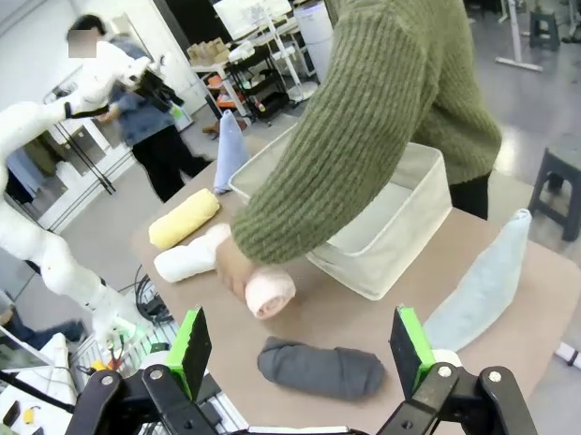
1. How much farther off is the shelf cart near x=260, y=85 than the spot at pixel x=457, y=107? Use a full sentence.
The shelf cart near x=260, y=85 is more remote from the camera than the spot at pixel x=457, y=107 by 2.503 m.
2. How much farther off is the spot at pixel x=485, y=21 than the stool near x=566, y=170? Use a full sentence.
The spot at pixel x=485, y=21 is more remote from the camera than the stool near x=566, y=170 by 2.199 m.
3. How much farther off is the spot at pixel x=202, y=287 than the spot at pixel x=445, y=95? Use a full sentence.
The spot at pixel x=202, y=287 is more remote from the camera than the spot at pixel x=445, y=95 by 0.245 m.
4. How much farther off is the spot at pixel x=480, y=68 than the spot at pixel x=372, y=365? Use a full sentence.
The spot at pixel x=480, y=68 is more remote from the camera than the spot at pixel x=372, y=365 by 2.158 m.
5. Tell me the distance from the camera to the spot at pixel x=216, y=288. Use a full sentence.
Looking through the camera, the spot at pixel x=216, y=288 is about 0.789 m away.
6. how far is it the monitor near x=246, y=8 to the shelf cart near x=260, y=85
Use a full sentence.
The 3D distance between the monitor near x=246, y=8 and the shelf cart near x=260, y=85 comes to 0.764 m.
